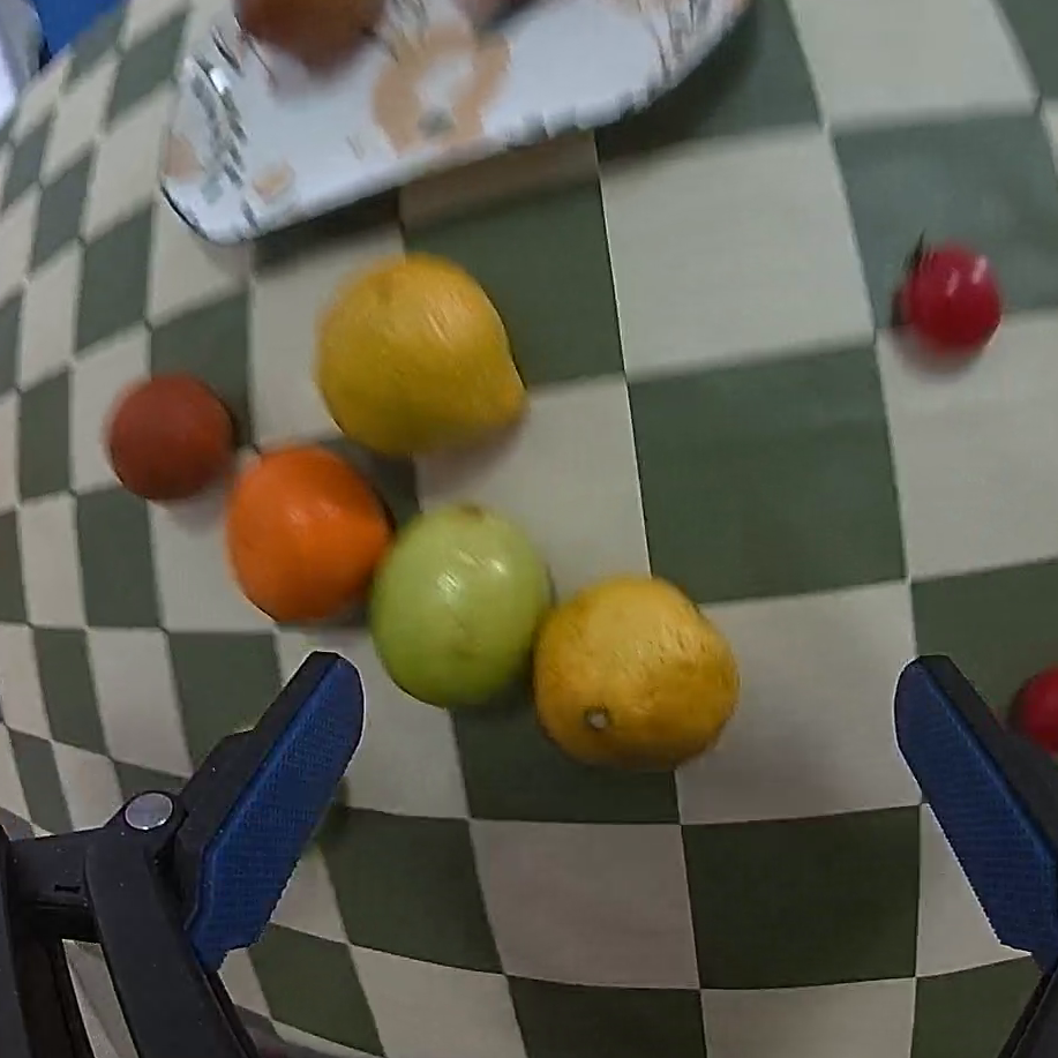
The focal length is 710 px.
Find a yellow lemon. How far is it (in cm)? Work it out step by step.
Pixel: (633, 677)
Edges: (533, 672), (736, 672)
Apparent size = 736 - 533 = 203 px
Actual size ~ 5.4 cm
Depth = focal length * actual size / apparent size = 710 * 5.4 / 203 = 18.9 cm
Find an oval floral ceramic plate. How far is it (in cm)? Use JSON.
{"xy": [467, 73], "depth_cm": 24.1}
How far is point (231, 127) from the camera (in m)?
0.271
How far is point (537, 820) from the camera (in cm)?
22.9
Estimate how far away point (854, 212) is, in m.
0.210
